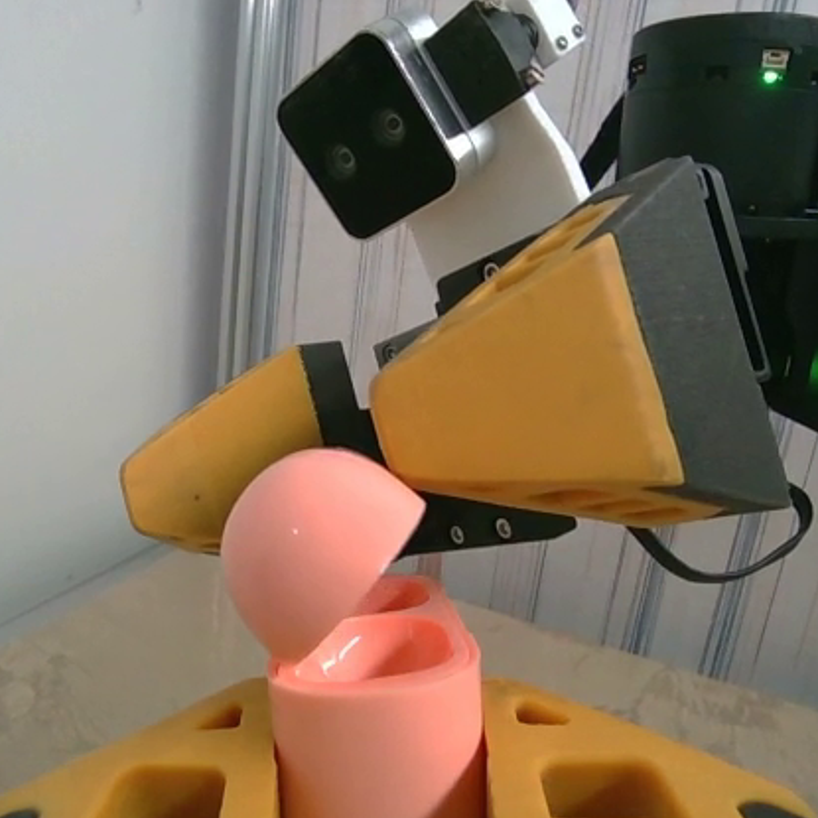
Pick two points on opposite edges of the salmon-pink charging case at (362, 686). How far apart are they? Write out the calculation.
Physical size ≈ 1.9 cm
Edge pixels: (273, 706), (477, 662)
Size in the image = √((477 − 273)² + (706 − 662)²) = 209 px
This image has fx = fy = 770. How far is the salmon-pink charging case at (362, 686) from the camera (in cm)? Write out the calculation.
Depth = focal length × physical size / size in the image = 770 × 1.9 / 209 = 7.0 cm
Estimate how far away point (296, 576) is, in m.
0.072
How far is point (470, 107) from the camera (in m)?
0.180
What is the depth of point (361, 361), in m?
0.823
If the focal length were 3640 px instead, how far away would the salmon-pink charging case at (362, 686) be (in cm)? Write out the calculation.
Depth = focal length × physical size / size in the image = 3640 × 1.9 / 209 = 33.1 cm
